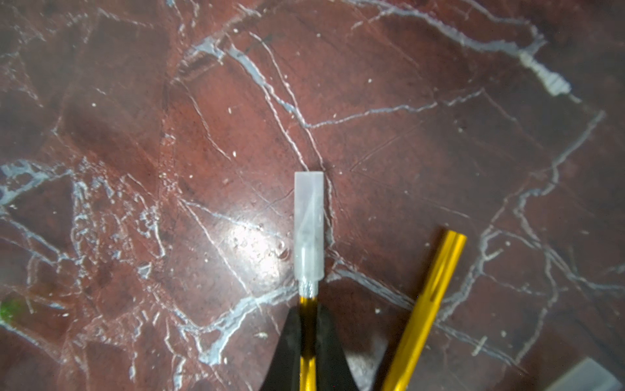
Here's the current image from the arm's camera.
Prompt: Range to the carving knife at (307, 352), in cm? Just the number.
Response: 9.3

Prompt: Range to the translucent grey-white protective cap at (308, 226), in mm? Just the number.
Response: 93

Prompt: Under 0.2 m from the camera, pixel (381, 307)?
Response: yes

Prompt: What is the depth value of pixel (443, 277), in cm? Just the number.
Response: 8.6

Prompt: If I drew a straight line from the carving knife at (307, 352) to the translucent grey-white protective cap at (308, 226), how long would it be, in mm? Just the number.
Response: 49

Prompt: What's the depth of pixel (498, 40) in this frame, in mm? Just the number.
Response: 82

